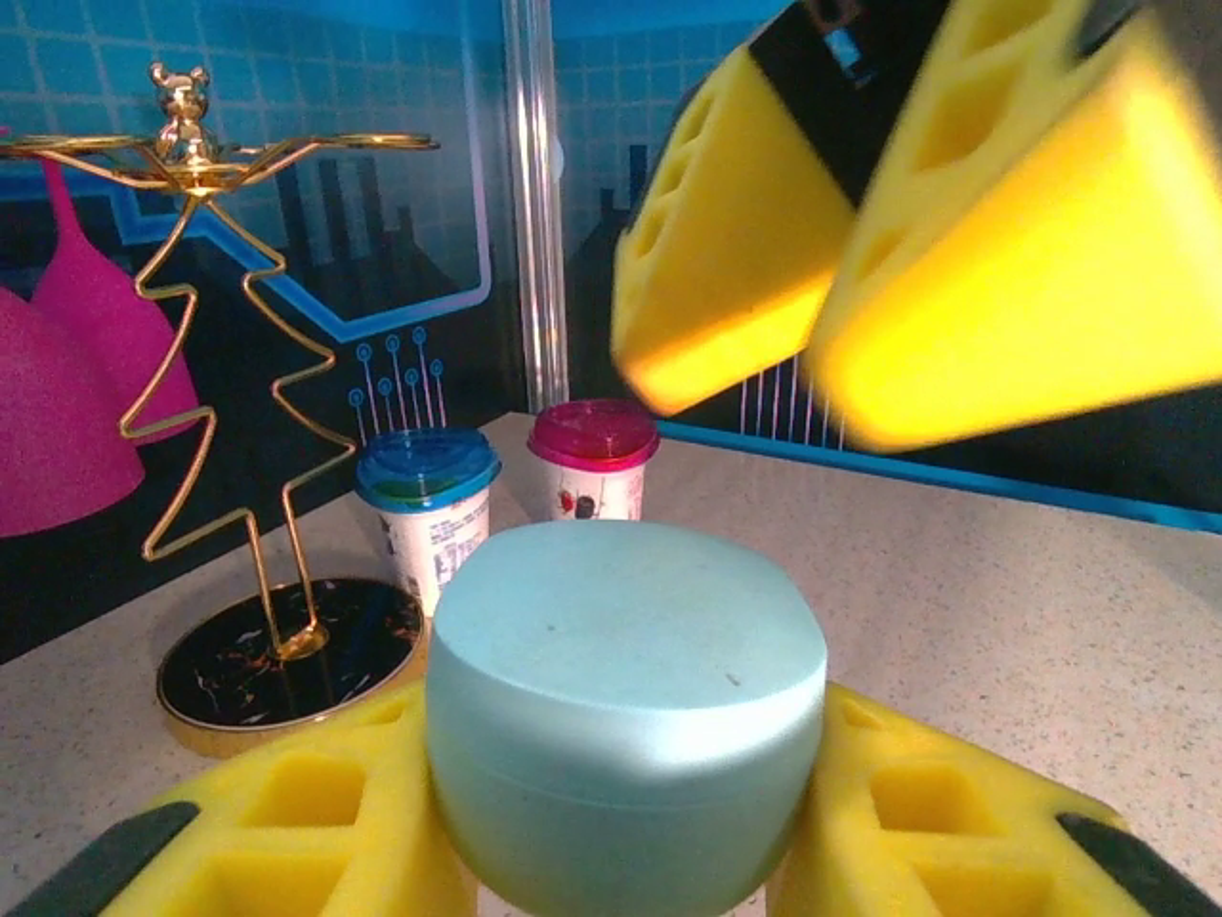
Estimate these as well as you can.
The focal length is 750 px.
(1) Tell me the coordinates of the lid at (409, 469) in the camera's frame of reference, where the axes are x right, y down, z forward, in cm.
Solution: (-12.9, 0.7, 47.6)
